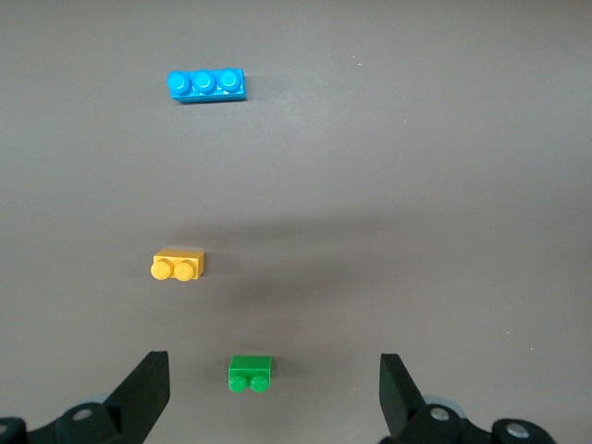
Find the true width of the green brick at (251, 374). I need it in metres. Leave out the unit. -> 0.064
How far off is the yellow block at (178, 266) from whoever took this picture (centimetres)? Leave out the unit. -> 48.5
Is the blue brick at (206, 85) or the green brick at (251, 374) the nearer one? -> blue brick
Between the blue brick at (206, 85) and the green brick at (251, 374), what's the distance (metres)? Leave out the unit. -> 0.409
